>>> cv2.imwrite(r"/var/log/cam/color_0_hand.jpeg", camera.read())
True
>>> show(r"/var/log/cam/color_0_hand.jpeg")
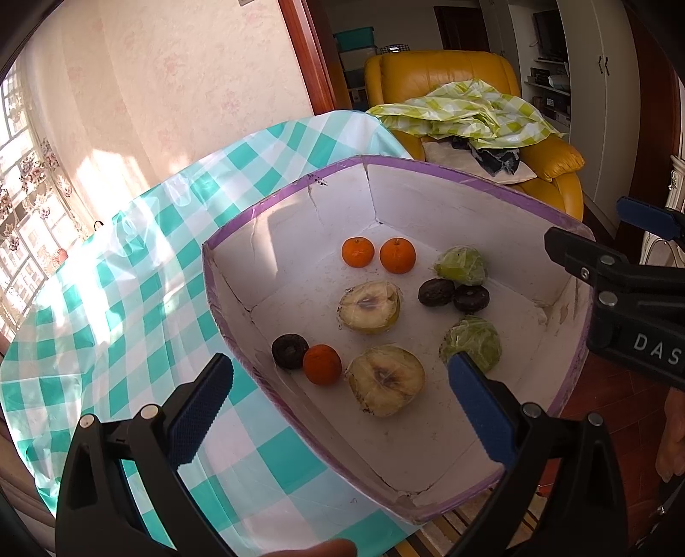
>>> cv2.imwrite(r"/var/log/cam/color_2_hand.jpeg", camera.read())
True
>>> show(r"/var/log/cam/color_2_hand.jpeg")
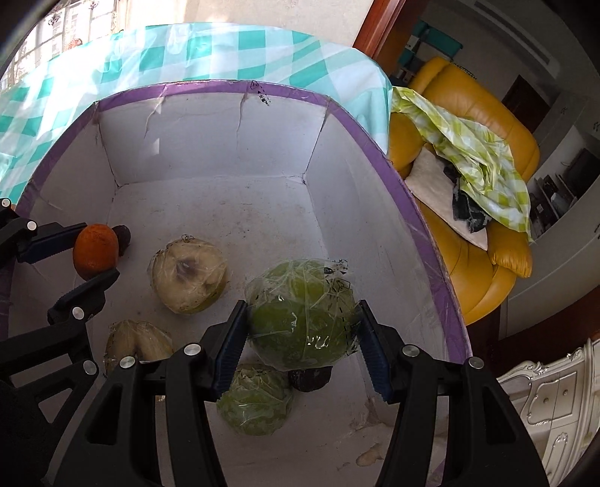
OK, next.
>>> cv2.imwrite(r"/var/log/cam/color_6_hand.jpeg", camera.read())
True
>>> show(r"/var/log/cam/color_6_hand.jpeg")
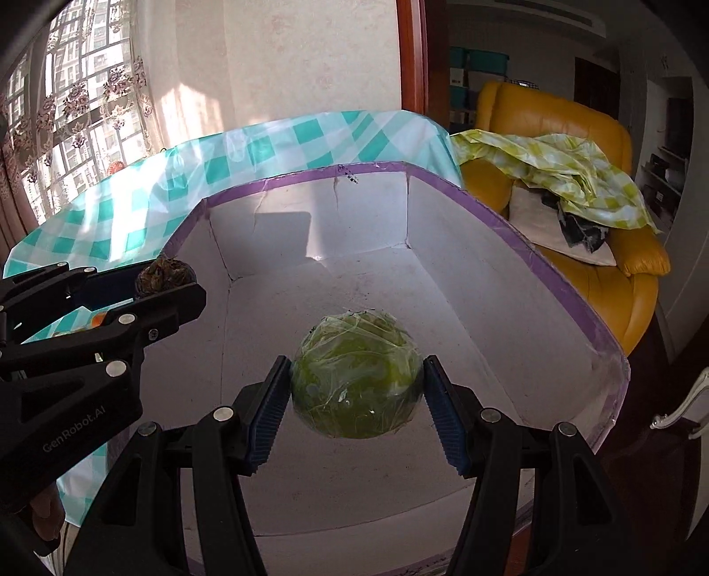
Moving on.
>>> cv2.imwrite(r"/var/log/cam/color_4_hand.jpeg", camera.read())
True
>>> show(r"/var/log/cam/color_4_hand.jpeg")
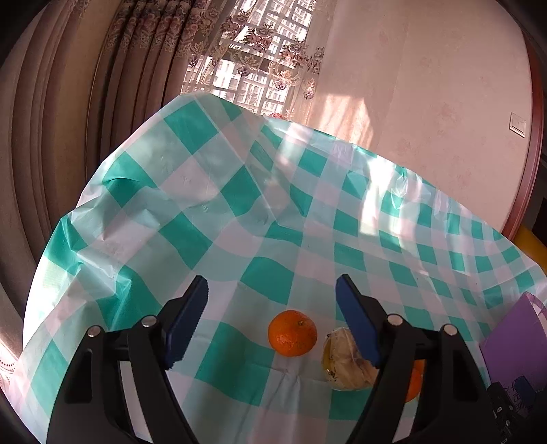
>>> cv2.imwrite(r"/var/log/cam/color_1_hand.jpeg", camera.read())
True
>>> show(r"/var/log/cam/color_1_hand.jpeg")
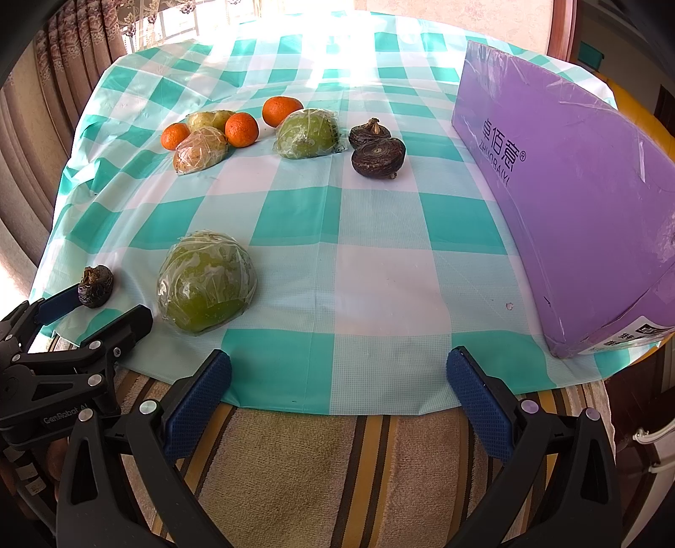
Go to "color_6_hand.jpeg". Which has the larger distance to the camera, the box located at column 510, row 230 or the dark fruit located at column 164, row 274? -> box
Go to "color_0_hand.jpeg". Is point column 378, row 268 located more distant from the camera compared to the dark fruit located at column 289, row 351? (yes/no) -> yes
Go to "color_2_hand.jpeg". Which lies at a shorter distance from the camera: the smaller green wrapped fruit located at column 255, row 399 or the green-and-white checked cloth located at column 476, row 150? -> smaller green wrapped fruit
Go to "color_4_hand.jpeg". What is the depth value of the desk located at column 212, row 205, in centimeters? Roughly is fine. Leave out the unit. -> 26
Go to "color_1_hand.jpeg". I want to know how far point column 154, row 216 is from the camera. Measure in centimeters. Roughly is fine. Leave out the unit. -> 18
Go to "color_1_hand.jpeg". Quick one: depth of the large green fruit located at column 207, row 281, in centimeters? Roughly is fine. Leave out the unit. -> 11
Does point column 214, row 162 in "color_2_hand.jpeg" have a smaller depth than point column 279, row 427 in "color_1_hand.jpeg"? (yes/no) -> no
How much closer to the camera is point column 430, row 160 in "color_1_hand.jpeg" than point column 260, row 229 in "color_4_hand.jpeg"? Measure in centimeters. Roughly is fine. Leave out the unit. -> 12
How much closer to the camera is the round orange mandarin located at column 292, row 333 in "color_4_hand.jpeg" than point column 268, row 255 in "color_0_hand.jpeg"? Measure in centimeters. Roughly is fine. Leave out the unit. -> 18
